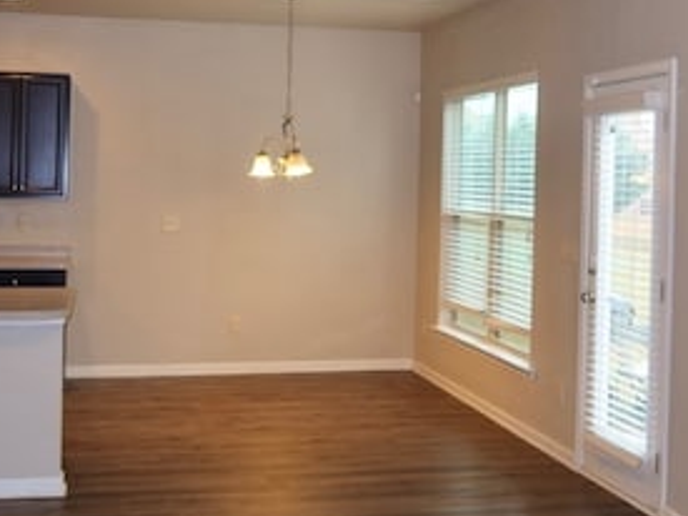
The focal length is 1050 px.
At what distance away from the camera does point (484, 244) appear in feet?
22.8

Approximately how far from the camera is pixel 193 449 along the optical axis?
5.81m

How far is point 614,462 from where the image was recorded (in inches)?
205

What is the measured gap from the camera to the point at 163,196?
7.73 metres

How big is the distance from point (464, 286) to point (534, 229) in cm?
125

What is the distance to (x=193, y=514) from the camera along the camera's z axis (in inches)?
187

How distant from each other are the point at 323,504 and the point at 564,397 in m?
1.55

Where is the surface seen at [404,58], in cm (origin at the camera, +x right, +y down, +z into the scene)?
(47, -156, 810)

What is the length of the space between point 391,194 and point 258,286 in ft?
4.11

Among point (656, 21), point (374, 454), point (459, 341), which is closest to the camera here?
point (656, 21)

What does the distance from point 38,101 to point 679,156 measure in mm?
4344

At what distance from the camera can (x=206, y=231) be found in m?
7.83

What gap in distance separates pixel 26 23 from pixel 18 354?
129 inches

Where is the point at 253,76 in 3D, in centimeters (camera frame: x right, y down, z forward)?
(-68, -137, 783)

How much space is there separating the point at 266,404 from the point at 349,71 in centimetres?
266

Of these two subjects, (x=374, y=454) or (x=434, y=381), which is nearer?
(x=374, y=454)

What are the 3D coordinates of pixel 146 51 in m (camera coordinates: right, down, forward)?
(-1.45, -1.52, 7.61)

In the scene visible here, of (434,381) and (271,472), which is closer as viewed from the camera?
(271,472)

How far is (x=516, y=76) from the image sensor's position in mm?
6275

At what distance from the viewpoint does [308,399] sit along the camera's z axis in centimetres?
712

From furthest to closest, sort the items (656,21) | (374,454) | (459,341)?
(459,341) → (374,454) → (656,21)

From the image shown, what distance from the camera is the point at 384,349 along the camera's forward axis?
8245 millimetres

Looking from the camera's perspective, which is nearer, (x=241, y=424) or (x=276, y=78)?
(x=241, y=424)
